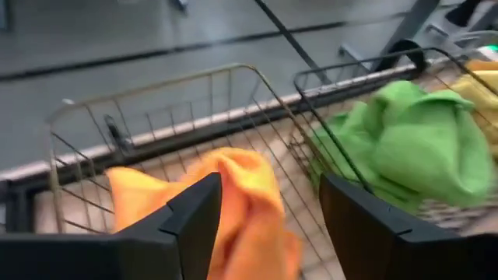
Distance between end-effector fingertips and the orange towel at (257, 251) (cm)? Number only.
13.1
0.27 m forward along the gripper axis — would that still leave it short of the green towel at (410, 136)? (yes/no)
No.
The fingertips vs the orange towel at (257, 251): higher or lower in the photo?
Higher.
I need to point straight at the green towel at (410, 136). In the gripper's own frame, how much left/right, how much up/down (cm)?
16.7 to the right and 3.4 down
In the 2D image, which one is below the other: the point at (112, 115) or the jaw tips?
The jaw tips.
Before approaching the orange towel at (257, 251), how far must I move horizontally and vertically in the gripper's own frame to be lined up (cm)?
0.5 to the left and 10.7 down
